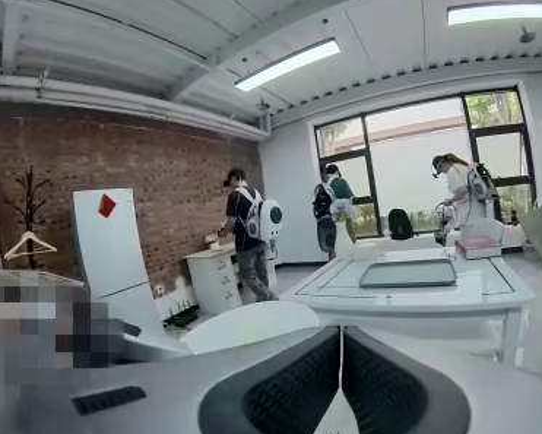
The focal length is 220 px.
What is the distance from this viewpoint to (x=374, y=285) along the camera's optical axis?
0.665 meters

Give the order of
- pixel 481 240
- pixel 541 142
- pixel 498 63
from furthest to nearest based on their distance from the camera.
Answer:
pixel 498 63 > pixel 541 142 > pixel 481 240

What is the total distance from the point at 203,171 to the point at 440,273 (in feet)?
11.391

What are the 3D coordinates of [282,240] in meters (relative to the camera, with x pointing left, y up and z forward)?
(-0.219, -0.461, 4.415)

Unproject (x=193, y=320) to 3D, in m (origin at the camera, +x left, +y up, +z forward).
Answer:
(1.001, -1.238, 2.654)

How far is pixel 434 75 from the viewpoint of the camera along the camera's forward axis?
7.516 feet

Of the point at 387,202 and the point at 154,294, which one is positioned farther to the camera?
the point at 387,202

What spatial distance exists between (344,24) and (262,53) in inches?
38.85

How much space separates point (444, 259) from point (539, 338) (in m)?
1.226

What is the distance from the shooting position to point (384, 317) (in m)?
0.561

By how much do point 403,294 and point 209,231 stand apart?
126.14 inches

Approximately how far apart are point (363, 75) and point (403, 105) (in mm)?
904

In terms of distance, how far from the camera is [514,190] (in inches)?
77.56

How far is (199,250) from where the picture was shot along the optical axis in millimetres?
3278

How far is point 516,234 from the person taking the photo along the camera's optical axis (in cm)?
184.4

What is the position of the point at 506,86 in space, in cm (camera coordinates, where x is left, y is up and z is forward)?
(-335.0, 213.5, 180.5)

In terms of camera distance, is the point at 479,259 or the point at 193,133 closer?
the point at 479,259

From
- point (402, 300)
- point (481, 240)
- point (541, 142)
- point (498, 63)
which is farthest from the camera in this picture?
point (498, 63)

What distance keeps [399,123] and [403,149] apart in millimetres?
469

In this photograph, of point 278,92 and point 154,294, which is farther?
point 278,92

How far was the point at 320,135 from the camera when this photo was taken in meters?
4.017

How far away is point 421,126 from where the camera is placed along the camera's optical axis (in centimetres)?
283.8

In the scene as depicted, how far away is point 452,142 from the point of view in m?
2.547
